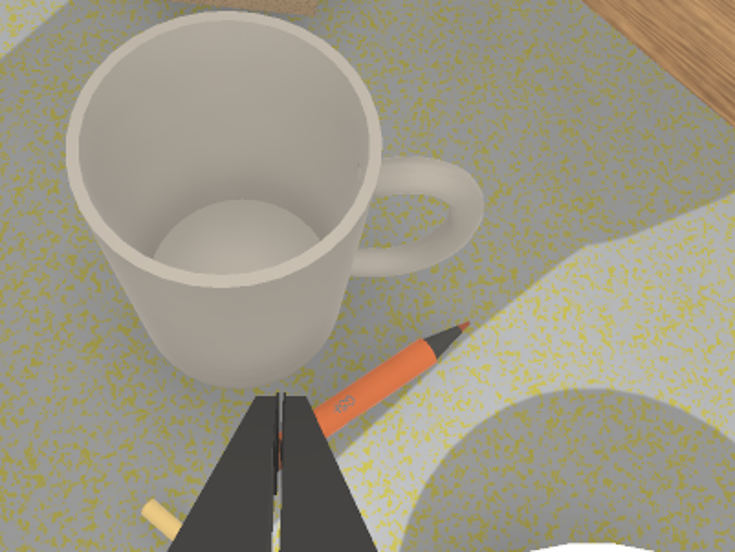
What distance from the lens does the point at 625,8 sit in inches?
53.69

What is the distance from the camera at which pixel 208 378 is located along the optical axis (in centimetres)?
26.4

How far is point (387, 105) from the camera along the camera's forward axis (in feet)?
1.048

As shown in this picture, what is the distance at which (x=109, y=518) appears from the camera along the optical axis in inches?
10.05

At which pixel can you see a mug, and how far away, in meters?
(244, 189), 0.285 meters

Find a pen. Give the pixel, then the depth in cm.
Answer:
(382, 380), 27.1 cm

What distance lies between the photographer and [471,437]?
0.915 feet

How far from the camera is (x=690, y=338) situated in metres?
0.301

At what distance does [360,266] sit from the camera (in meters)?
0.261

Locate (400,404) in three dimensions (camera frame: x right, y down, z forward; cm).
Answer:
(1.1, 4.5, 27.9)

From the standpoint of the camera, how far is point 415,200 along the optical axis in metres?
0.306

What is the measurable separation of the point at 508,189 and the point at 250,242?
0.107m

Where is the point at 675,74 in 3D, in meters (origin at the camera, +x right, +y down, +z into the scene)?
(0.527, -0.348, 1.327)
